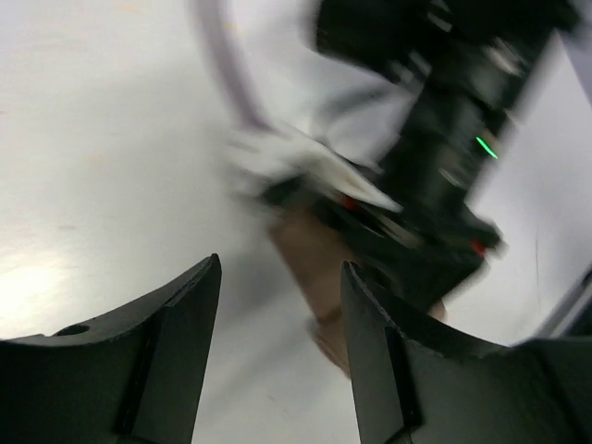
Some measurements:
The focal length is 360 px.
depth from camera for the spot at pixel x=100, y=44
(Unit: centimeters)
23.1 cm or so.
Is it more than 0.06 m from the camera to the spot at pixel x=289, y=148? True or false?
true
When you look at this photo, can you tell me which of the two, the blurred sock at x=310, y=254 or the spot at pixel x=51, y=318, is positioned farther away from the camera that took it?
It's the blurred sock at x=310, y=254.
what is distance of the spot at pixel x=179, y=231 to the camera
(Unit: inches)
9.2 in or so.
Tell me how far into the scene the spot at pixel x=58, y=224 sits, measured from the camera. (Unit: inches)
Depth: 8.1 in.
